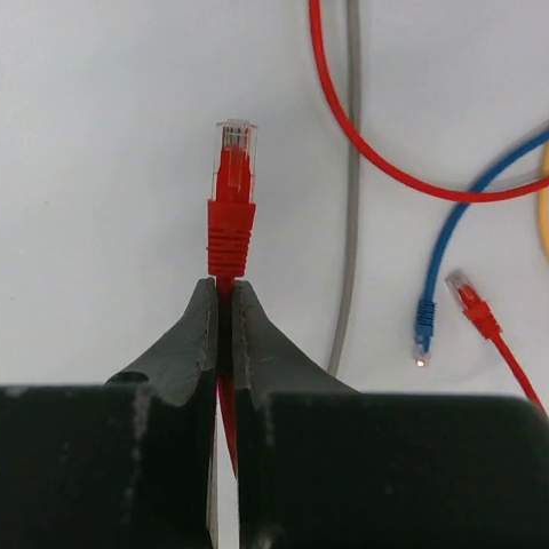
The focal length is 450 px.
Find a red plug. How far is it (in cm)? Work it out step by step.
Position in the image: (232, 206)
Edges: (208, 208), (254, 209)
Apparent size = √((254 - 208)² + (209 - 208)²) = 46 px
Actual size ≈ 1.3 cm
Distance from the camera = focal length × actual size / apparent size = 450 × 1.3 / 46 = 12.7 cm
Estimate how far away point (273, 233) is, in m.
0.27
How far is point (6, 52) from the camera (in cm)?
22.7
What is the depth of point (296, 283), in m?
0.27
